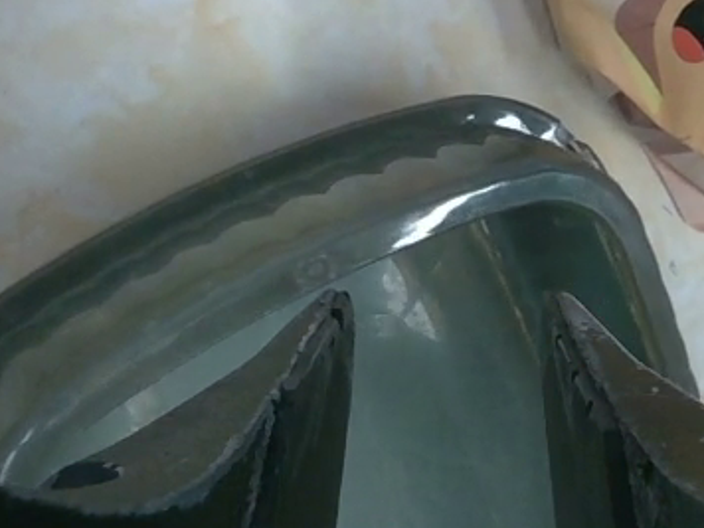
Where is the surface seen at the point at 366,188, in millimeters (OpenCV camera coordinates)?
(5, -23, 261)

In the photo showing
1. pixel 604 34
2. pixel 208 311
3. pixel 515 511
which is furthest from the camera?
pixel 515 511

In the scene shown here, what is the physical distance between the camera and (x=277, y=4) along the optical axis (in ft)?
1.144

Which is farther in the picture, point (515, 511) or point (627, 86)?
point (515, 511)

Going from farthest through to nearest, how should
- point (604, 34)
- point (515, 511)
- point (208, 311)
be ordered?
point (515, 511) → point (604, 34) → point (208, 311)

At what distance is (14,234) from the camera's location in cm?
32.6

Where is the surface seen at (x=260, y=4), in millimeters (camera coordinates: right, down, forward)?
(-37, -105, 346)

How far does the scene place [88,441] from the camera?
23.1cm

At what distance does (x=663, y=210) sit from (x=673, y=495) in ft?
1.247

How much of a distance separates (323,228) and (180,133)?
11.9cm

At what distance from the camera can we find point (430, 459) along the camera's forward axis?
0.382 m

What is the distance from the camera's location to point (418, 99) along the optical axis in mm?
372

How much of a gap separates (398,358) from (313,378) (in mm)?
265

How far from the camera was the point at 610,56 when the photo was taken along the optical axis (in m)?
0.343

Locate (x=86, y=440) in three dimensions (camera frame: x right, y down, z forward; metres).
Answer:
(-0.067, 0.044, 0.229)

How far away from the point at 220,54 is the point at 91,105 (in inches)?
2.08

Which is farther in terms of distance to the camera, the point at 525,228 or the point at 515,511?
the point at 515,511

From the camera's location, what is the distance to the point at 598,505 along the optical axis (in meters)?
0.091

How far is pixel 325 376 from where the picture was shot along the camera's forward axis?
0.120 meters

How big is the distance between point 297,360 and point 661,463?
0.051 metres

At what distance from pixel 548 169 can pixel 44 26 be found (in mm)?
193

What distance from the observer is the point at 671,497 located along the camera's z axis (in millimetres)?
67
